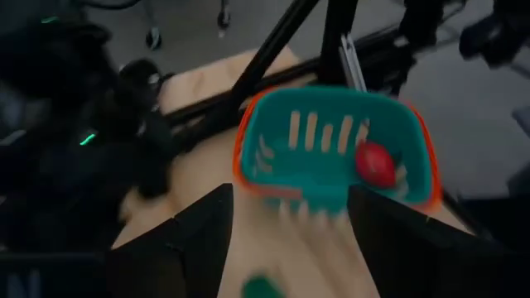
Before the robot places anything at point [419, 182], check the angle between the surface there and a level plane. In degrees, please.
83 deg
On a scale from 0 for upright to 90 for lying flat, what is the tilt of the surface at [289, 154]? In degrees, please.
79 deg
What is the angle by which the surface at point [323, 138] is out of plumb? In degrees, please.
32 deg
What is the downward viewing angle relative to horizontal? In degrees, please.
56 deg
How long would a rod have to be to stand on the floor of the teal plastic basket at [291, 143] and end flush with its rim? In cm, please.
9.0 centimetres
